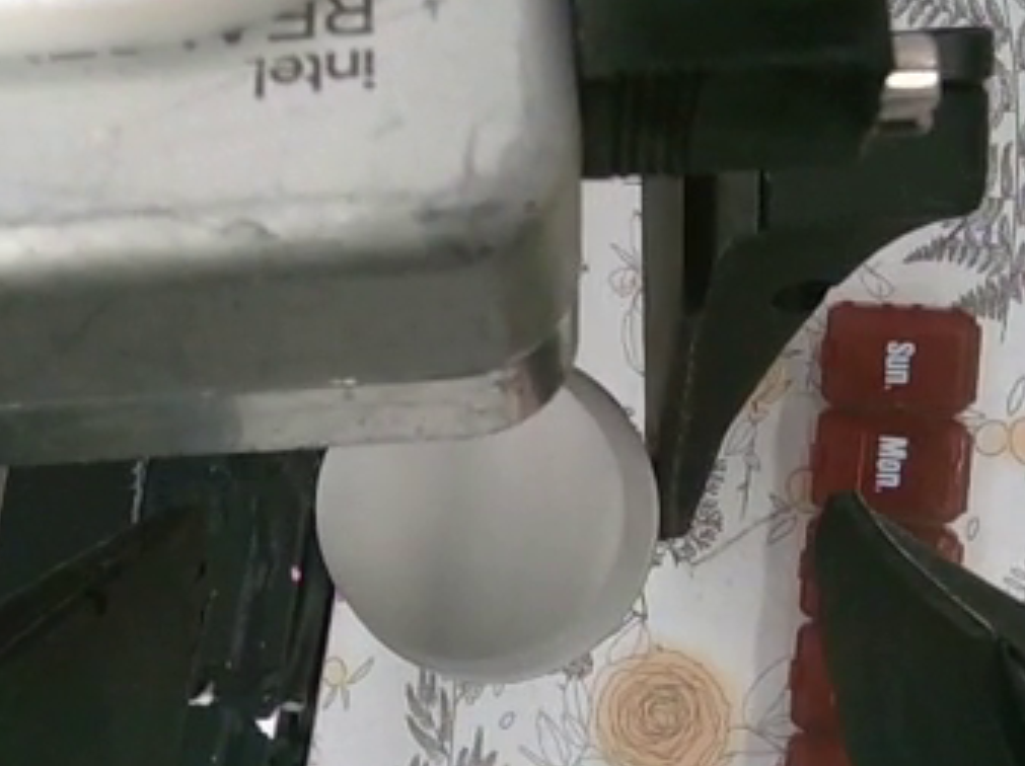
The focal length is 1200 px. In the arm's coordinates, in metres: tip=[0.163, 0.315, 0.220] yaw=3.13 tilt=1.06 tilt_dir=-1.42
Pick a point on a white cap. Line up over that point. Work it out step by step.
White cap: at (494, 557)
Where the gripper would land: (513, 534)
Gap right in the picture ≈ -0.002 m
Gap up in the picture ≈ -0.002 m
Picture right, in the arm's axes = (cos(yaw), sin(yaw)) = (cos(3.13), sin(3.13)) = (-1.000, 0.012)
Picture up, in the arm's axes = (-sin(yaw), cos(yaw)) = (-0.012, -1.000)
Move = gap right · picture right + gap up · picture up = -0.002 · (-1.000, 0.012) + (-0.002) · (-0.012, -1.000) = (0.002, 0.002) m
Target = tip + move = (0.163, 0.315) + (0.002, 0.002) = (0.165, 0.317) m
Distance to move = √(0.002² + 0.002²) = 0.003 m
Lined up already (within 0.02 m)? 0.003 < 0.02, so yes
